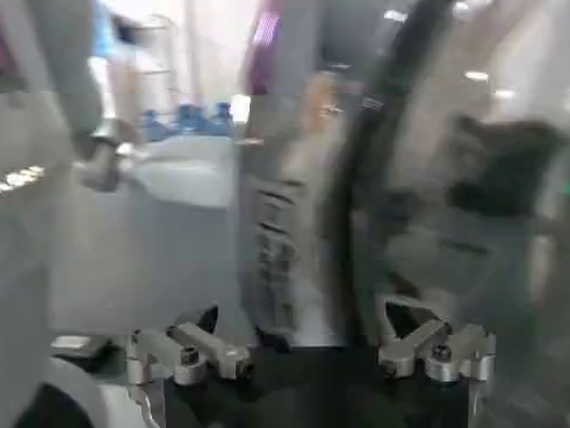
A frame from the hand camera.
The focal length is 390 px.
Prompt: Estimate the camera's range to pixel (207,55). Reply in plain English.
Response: In this image, the depth of pixel (207,55) is roughly 3186 mm.

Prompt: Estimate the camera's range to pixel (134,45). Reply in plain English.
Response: In this image, the depth of pixel (134,45) is roughly 3024 mm.

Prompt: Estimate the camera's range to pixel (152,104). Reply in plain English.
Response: In this image, the depth of pixel (152,104) is roughly 3172 mm.

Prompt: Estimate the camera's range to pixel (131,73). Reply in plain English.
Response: In this image, the depth of pixel (131,73) is roughly 3067 mm.

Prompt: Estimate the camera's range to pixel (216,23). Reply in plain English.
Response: In this image, the depth of pixel (216,23) is roughly 3119 mm.

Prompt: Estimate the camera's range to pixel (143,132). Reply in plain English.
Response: In this image, the depth of pixel (143,132) is roughly 2651 mm.

